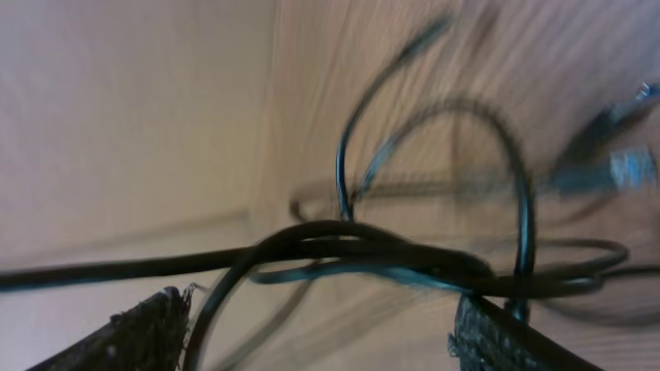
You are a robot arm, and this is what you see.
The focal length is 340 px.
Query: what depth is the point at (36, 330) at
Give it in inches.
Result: Close to 30.4 inches.
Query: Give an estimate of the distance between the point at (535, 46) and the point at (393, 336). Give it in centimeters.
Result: 31.6 centimeters or so.
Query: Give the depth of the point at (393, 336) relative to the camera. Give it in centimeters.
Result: Its depth is about 37.2 centimeters.
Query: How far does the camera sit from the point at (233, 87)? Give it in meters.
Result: Its depth is about 0.564 meters.
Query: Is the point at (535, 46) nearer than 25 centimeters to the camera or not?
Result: yes
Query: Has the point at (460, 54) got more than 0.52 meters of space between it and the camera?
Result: no
